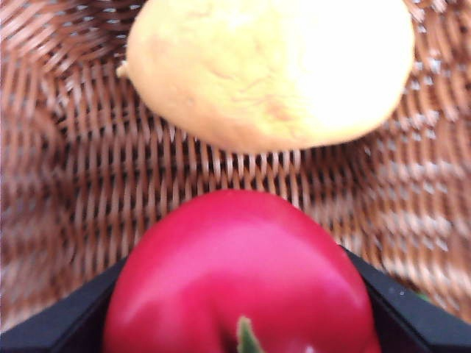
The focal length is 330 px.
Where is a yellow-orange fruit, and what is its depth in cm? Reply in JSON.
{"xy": [268, 70], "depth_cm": 9.3}
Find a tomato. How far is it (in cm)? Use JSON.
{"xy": [242, 276], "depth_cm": 7.0}
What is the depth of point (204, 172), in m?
0.153
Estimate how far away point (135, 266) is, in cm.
7.8
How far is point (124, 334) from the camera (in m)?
0.070
